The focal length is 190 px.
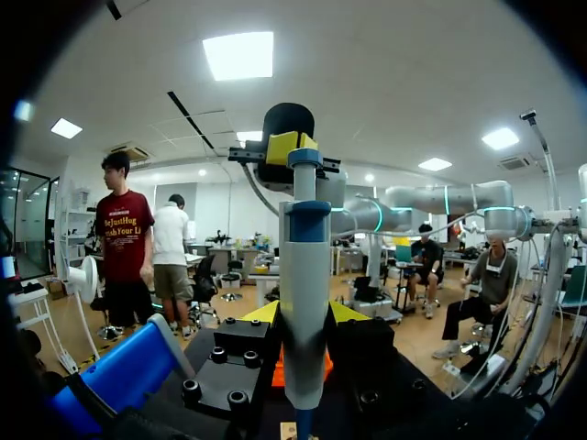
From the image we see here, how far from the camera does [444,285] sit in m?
3.34

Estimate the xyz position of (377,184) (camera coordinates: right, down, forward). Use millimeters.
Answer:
(2233, -1331, 5413)

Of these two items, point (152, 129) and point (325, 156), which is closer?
point (152, 129)

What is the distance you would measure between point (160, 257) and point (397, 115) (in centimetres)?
319.7

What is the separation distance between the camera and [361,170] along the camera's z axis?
4163 mm

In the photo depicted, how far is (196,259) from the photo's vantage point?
2.19 meters

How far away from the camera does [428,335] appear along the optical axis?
5.316 ft

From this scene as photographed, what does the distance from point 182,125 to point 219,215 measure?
3209mm

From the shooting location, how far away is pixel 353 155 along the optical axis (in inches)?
142.43

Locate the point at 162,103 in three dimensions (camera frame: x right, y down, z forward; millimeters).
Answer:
(-1645, -1489, 1476)

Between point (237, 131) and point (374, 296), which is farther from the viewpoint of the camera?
point (237, 131)

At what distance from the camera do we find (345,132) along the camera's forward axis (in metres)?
2.71

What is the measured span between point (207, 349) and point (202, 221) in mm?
5201

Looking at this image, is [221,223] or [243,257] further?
[221,223]

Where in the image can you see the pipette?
[305,240]

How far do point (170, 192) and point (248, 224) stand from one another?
9.110 feet

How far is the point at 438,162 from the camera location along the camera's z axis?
3243 millimetres

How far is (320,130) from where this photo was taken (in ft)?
8.83
